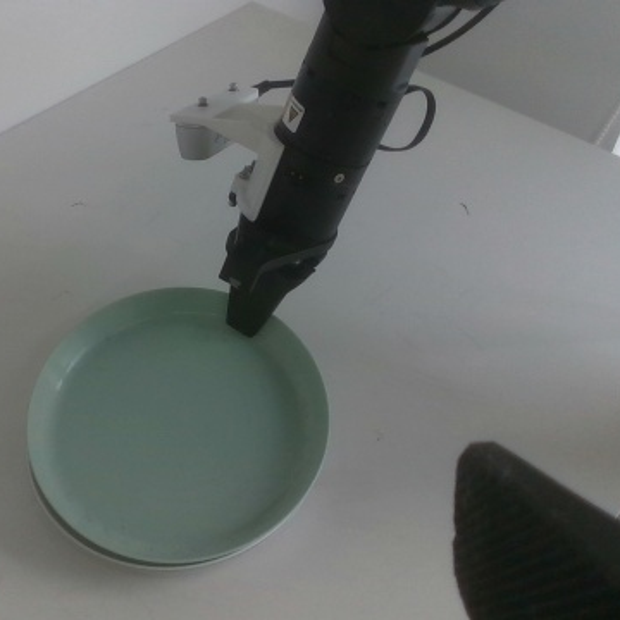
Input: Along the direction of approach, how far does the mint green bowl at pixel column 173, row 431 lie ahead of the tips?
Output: Estimated 35.5 cm.
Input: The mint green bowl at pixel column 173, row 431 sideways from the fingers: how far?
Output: 2.1 cm to the left.
